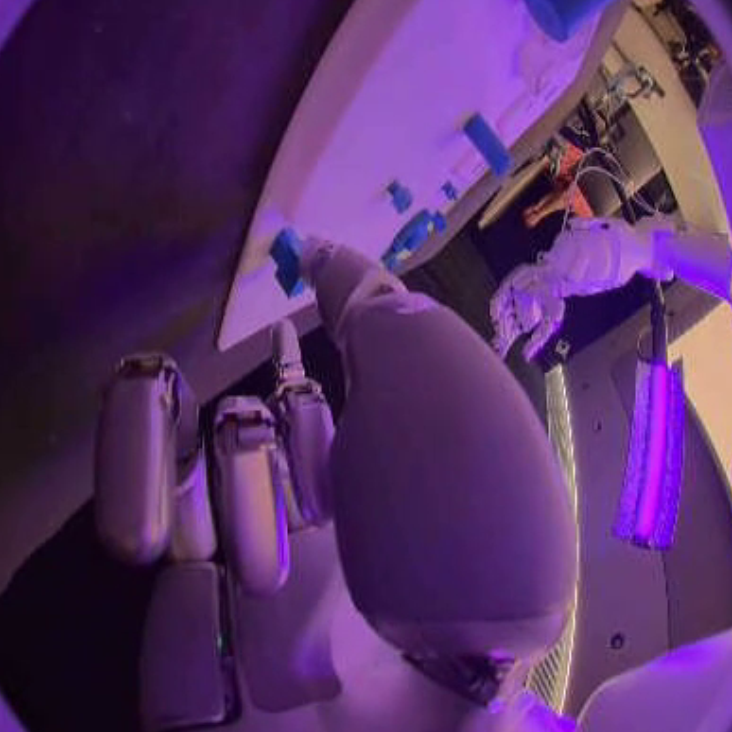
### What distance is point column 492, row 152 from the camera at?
136 millimeters

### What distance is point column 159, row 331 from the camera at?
106 millimeters

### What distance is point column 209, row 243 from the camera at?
96 millimeters

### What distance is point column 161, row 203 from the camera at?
64 millimeters

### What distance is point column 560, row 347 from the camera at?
2430 millimeters

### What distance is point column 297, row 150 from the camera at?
85 millimeters

